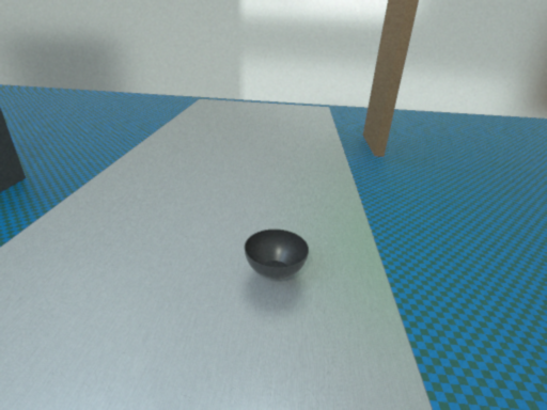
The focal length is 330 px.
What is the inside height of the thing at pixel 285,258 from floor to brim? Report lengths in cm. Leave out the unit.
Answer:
4.2
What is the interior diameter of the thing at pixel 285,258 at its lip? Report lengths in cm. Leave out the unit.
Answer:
9.1
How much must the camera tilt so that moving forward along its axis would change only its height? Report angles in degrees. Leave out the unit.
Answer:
61
